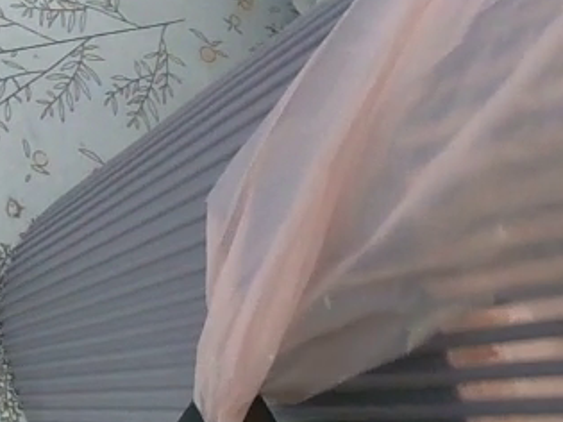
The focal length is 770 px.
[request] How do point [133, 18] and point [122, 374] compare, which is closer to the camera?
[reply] Point [122, 374]
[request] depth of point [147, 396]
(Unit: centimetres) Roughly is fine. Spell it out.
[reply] Twenty centimetres
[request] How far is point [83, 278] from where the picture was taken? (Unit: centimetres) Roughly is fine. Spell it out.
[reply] Twenty-two centimetres
